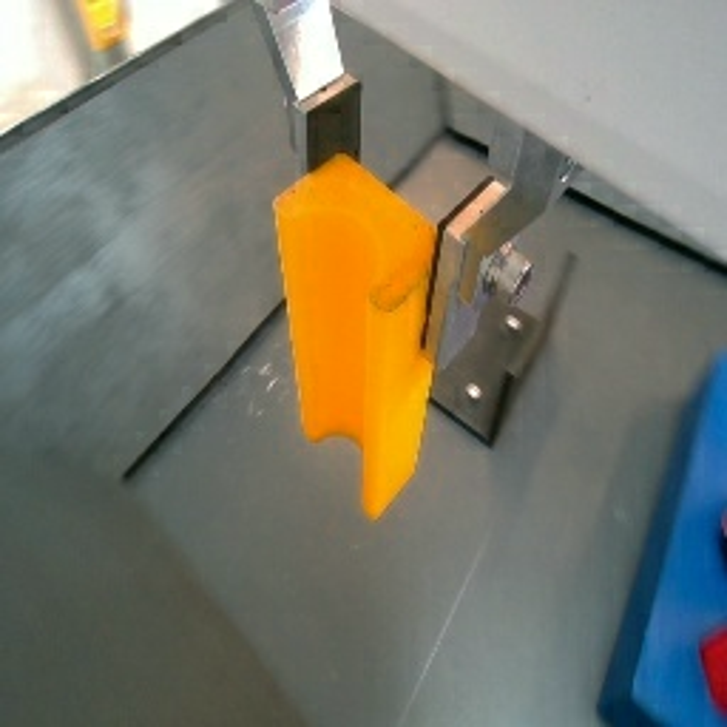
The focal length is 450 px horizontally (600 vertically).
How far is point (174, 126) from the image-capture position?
0.400m

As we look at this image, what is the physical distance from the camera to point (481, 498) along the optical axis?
0.349 m

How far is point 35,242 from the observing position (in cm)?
33.6

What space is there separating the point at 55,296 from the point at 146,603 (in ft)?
0.632

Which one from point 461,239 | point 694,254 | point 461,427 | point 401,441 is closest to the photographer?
point 461,239

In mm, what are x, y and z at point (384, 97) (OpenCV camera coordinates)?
(36, -247, 542)

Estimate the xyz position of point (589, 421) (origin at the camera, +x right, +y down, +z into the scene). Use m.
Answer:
(0.200, 0.036, 0.379)

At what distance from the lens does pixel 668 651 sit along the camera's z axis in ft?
0.814

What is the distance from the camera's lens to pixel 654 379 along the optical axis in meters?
0.397

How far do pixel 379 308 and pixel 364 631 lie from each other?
24.1 centimetres

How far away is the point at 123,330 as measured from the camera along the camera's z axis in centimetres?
36.3

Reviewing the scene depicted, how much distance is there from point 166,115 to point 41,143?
0.328ft

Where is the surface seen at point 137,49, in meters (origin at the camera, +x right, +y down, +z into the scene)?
(-0.234, -0.256, 0.474)

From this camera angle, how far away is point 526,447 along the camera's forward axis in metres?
0.369

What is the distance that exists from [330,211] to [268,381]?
0.289 metres

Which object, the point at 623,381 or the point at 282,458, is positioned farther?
the point at 623,381

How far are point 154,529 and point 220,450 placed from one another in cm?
6.9

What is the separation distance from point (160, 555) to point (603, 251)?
0.481 meters

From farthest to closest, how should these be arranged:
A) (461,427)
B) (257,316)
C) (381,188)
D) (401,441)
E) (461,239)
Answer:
(257,316) > (461,427) > (401,441) > (381,188) > (461,239)

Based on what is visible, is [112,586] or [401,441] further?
[112,586]

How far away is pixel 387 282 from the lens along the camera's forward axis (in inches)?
4.69

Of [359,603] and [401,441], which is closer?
[401,441]

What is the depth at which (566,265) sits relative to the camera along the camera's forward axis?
371 millimetres
